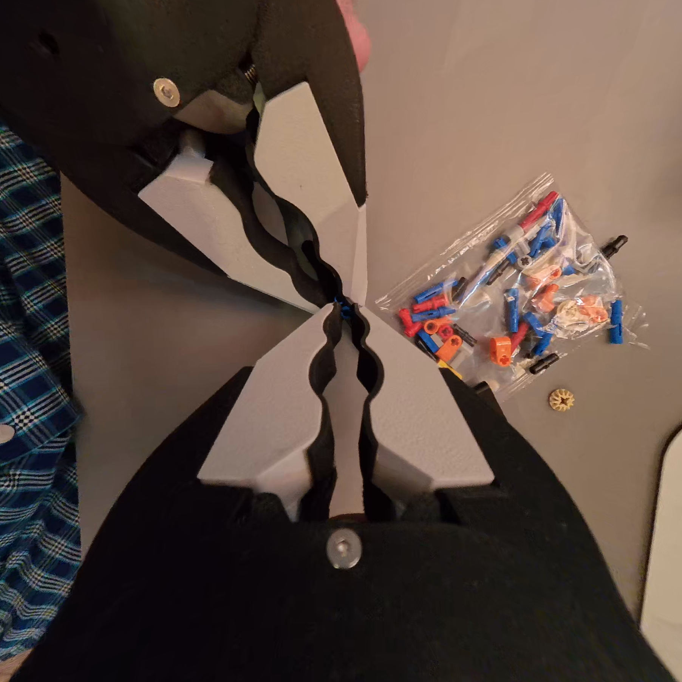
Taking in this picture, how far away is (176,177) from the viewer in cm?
9.7

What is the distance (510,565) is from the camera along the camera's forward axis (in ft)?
0.156

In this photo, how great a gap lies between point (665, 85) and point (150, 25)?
0.758 ft

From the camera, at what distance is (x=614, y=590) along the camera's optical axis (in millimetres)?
48

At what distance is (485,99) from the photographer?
0.507ft

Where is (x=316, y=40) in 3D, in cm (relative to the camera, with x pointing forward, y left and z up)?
(7.5, 0.6, 7.5)

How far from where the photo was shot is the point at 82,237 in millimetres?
173

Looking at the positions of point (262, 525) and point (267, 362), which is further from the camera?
point (267, 362)

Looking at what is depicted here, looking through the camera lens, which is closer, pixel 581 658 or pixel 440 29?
pixel 581 658

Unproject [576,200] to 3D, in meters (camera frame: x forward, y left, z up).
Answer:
(0.159, -0.126, 0.075)

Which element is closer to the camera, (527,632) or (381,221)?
(527,632)

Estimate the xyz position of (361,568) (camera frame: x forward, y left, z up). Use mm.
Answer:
(48, -3, -35)

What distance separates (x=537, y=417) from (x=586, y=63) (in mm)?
187

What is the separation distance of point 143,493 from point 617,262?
22.7 centimetres

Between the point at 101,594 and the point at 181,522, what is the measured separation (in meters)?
0.013

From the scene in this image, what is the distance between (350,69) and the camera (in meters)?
0.080

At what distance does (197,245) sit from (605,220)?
0.667 ft

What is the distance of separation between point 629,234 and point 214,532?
0.226m

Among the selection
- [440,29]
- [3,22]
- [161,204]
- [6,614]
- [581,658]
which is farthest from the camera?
[6,614]

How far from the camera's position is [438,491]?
0.062 meters

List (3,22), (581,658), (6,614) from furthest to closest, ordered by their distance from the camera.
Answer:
1. (6,614)
2. (3,22)
3. (581,658)

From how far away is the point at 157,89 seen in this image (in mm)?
77

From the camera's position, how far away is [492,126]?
0.512 ft
